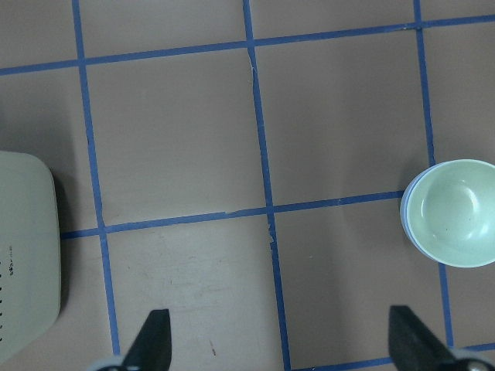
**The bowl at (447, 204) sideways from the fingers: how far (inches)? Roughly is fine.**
Right: 11 in

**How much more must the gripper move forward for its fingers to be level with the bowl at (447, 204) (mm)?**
354 mm

